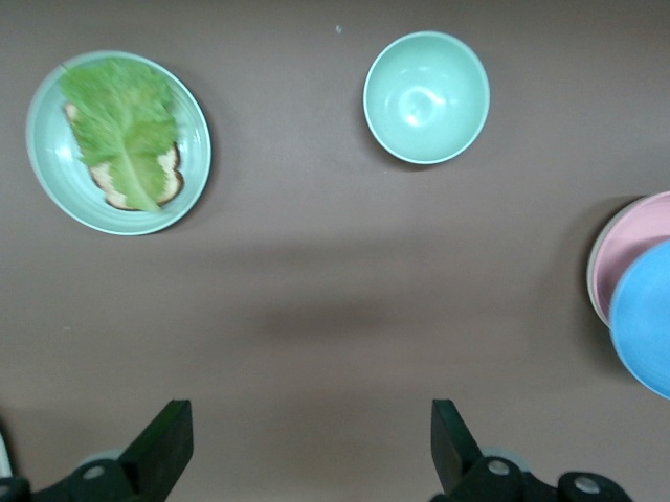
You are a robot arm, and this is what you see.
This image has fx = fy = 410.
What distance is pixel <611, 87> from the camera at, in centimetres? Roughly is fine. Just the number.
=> 48
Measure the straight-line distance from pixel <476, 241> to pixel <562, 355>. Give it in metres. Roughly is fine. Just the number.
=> 0.20
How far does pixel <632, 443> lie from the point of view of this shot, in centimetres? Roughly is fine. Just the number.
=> 57
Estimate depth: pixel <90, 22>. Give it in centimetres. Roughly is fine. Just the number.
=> 45
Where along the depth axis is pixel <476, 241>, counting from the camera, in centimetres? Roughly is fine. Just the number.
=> 51
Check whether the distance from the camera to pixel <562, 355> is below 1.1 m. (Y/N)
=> Y
